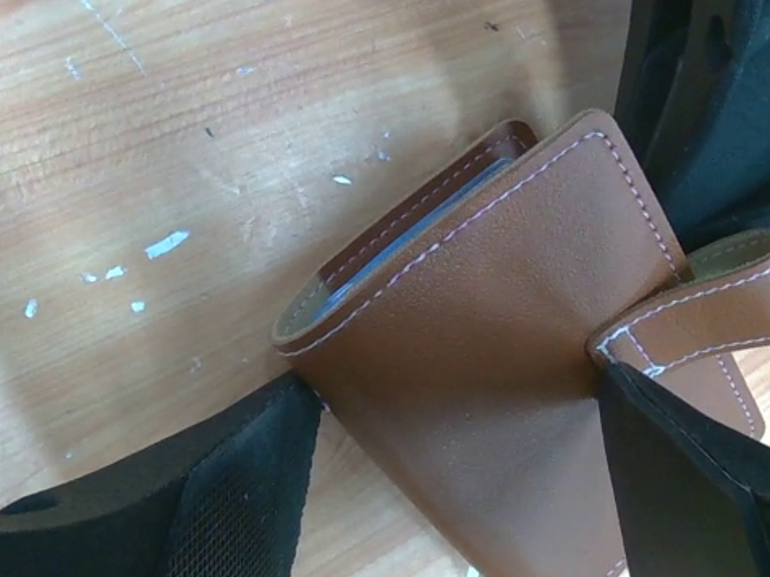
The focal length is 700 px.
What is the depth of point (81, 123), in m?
0.127
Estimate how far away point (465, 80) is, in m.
0.162
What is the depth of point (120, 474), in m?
0.086
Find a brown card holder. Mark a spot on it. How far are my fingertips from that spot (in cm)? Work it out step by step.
Where the fingertips would meet: pixel (455, 375), depth ≈ 14.9 cm
Brown card holder: pixel (524, 277), depth ≈ 12.8 cm
Ahead = object depth − fingertip depth = 12.8 − 14.9 = -2.1 cm
Right of the fingertips ≈ 1.3 cm
Down from the fingertips ≈ -2.1 cm
Total distance = √(ahead² + right² + down²) = √((-2.1)² + 1.3² + (-2.1)²) = 3.2 cm
